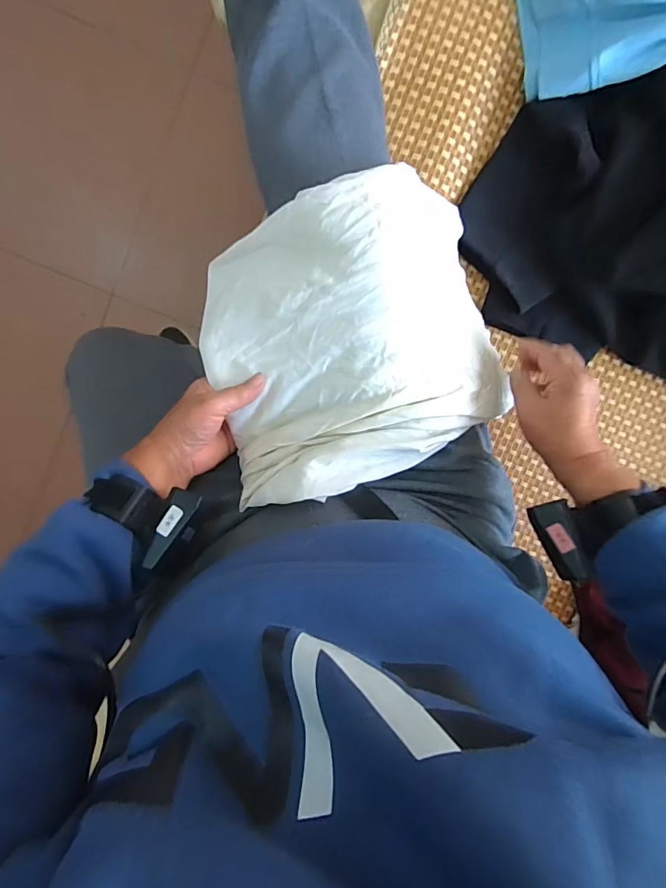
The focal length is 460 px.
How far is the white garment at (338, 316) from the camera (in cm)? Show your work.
Edge pixels: (298, 193), (386, 478)
Physical size ≈ 29.1 cm
Size in the image = sqrt((386 - 298)^2 + (478 - 193)^2) = 298 px
Depth = focal length * physical size / size in the image = 460 * 29.1 / 298 = 44.9 cm
